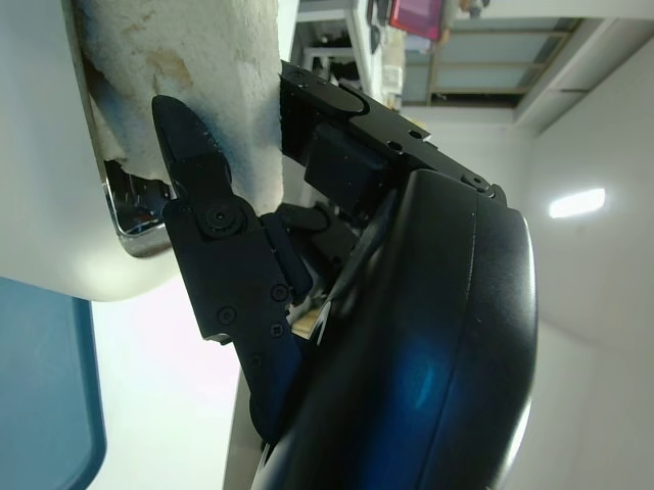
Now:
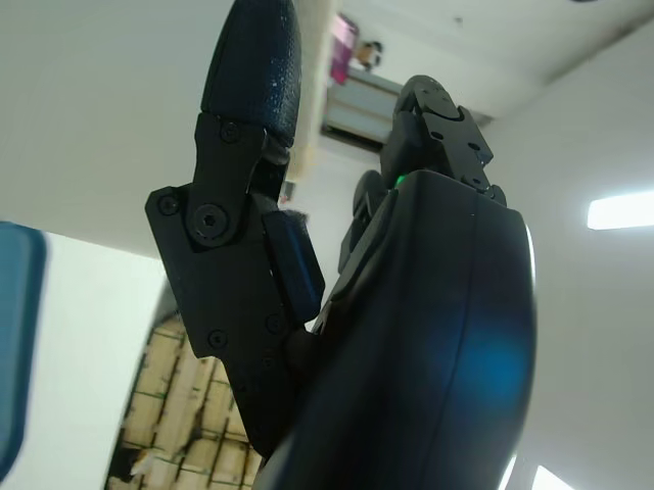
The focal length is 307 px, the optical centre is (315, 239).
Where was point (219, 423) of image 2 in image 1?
hidden
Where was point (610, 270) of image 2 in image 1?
out of view
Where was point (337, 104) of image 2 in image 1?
[445, 66]
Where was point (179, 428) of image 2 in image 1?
hidden
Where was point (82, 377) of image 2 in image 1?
[171, 386]
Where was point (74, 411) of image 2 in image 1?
[170, 418]
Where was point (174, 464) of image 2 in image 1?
hidden
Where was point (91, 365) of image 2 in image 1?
[181, 375]
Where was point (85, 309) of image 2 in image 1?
[155, 327]
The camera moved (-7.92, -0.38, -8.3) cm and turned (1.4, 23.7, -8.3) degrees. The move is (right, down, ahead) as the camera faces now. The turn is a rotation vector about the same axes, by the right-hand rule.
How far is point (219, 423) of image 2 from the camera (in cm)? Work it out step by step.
In image 1: hidden, so can't triangulate
Depth: about 311.0 cm
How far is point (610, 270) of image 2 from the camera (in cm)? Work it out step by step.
In image 1: out of view, so can't triangulate
Depth: about 205.0 cm
